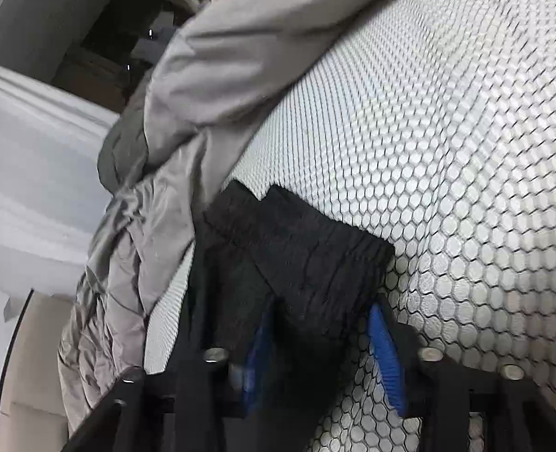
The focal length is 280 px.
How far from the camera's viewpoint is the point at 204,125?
454 mm

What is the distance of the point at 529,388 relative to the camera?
44 mm

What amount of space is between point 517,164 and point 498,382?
0.09 metres

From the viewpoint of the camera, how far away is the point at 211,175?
481mm

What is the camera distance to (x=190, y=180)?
1.571 ft

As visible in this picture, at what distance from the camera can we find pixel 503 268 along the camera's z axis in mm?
85

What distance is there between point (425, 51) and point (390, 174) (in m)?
0.11

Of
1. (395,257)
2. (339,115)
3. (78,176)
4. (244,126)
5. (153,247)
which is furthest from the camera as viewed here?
(78,176)

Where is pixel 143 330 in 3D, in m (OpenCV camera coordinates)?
(-0.363, 0.269, 0.657)

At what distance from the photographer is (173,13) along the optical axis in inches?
112.88

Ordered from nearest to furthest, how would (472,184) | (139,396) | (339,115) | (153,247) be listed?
(139,396)
(472,184)
(339,115)
(153,247)

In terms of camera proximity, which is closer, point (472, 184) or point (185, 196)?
point (472, 184)

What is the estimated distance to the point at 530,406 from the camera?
0.04 metres

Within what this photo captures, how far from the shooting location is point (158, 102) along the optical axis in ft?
1.45

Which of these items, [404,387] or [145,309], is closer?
[404,387]

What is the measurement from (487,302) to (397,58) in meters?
0.20

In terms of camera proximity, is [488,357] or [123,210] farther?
[123,210]

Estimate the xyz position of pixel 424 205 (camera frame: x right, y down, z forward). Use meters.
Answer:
(0.074, -0.011, 0.131)

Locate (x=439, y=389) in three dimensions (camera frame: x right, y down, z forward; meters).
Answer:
(0.041, 0.043, 0.057)

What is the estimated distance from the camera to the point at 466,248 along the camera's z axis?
0.337 feet

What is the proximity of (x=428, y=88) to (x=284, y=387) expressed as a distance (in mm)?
199

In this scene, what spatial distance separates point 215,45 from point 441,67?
29.9cm

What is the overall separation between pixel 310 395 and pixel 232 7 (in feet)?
1.35
